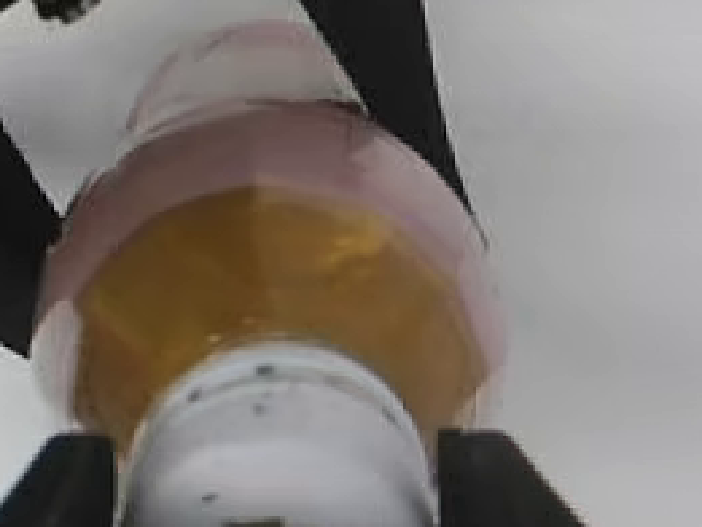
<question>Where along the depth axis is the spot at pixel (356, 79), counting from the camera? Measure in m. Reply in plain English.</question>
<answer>Depth: 0.19 metres.</answer>
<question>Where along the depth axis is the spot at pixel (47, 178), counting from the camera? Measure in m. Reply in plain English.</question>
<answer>Depth: 0.31 metres.</answer>
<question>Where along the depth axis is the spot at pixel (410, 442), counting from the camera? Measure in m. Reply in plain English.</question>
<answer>Depth: 0.12 metres.</answer>
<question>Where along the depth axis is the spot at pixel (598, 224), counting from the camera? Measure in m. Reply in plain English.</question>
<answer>Depth: 0.34 metres.</answer>
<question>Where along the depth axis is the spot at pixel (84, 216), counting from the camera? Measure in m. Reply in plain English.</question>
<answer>Depth: 0.16 metres.</answer>
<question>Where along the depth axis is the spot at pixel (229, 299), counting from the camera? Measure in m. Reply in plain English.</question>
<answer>Depth: 0.14 metres.</answer>
